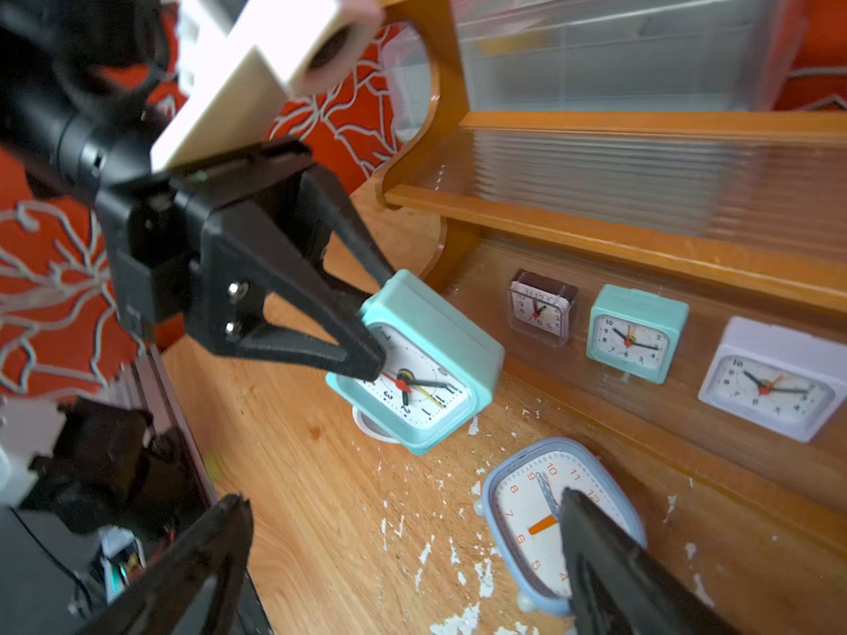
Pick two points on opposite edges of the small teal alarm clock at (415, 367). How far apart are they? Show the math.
Actual span ≈ 5.9 cm
Edge pixels: (373, 421), (459, 312)
Span in pixels = √((459 - 373)² + (421 - 312)²) = 139 px
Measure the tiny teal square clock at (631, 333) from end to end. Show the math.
Actual span ≈ 6.5 cm
Edge pixels: (619, 369), (646, 292)
Span in pixels = √((646 - 619)² + (369 - 292)²) = 82 px
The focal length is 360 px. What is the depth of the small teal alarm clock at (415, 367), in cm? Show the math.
Distance from the camera = focal length × actual span / span in pixels = 360 × 5.9 / 139 = 15.3 cm
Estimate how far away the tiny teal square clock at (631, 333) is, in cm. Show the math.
Distance from the camera = focal length × actual span / span in pixels = 360 × 6.5 / 82 = 28.5 cm
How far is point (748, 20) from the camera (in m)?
0.26
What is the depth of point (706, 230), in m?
0.21
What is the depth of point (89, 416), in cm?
31.7
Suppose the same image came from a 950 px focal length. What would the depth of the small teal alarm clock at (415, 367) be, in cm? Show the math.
Distance from the camera = focal length × actual span / span in pixels = 950 × 5.9 / 139 = 40.3 cm
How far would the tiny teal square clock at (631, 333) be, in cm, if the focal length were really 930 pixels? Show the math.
Distance from the camera = focal length × actual span / span in pixels = 930 × 6.5 / 82 = 73.7 cm
